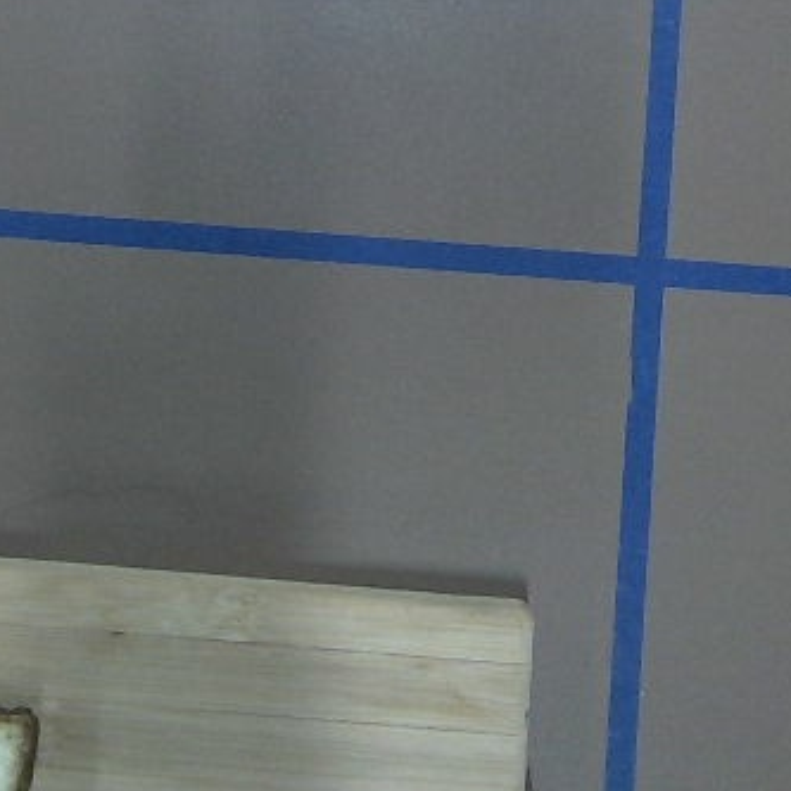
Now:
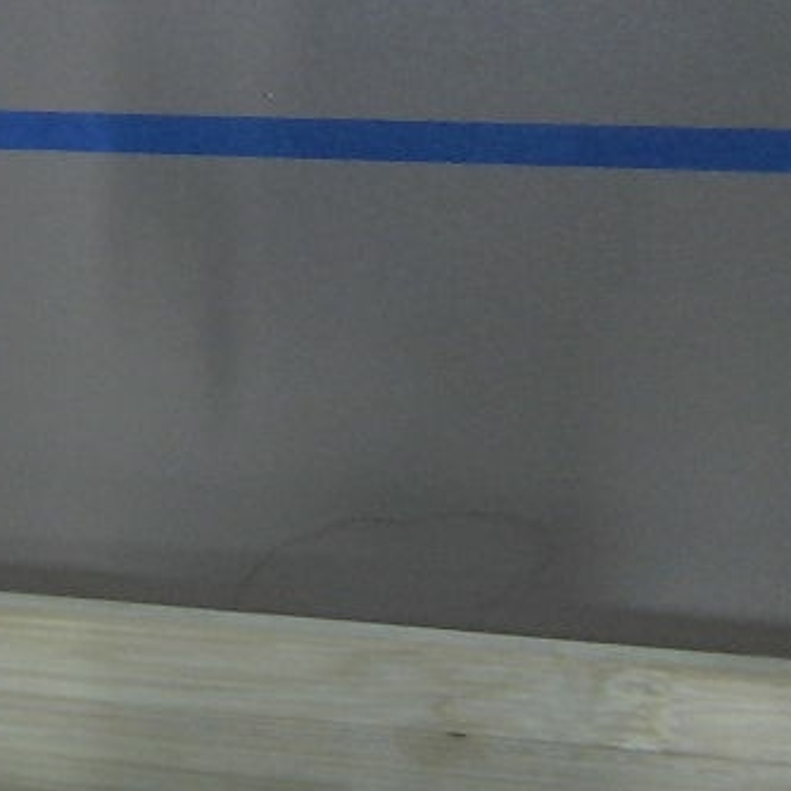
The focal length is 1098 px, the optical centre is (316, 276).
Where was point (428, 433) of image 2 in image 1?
[115, 432]
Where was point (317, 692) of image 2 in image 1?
[23, 605]
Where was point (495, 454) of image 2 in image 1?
[159, 447]
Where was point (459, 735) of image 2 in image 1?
[118, 633]
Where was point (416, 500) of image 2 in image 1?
[105, 477]
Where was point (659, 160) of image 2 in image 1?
[274, 253]
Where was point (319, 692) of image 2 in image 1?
[24, 605]
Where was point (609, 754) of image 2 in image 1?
[215, 644]
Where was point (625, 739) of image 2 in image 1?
[226, 634]
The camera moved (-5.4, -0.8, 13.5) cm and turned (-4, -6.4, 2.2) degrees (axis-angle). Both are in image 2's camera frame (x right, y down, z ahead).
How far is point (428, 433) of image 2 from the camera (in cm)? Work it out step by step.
In image 1: (115, 432)
Lens distortion: small
With the camera's turn undone = (115, 432) rotated by (4, 6.4, -2.2) degrees = (245, 358)
Parallax in x = 245 - 428 = -183 px
Pixels from centre = 245 - 316 = -71 px
Depth = (focal length * move right - pixels from centre * move ahead) / parallax = (1098 * (-5.4) - (-71) * 13.5) / (-183) = (-5929.2 - (-958.5)) / (-183) = -4970.7 / (-183) = 27.2 cm
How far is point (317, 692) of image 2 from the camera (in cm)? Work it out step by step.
In image 1: (23, 605)
Lens distortion: small
With the camera's turn undone = (23, 605) rotated by (4, 6.4, -2.2) degrees = (166, 525)
Parallax in y = 525 - 692 = -167 px
Pixels from centre = 525 - 276 = 249 px
Depth = (focal length * move down - pixels from centre * move ahead) / parallax = (1098 * (-0.8) - 249 * 13.5) / (-167) = (-878.4 - 3361.5) / (-167) = -4239.9 / (-167) = 25.4 cm
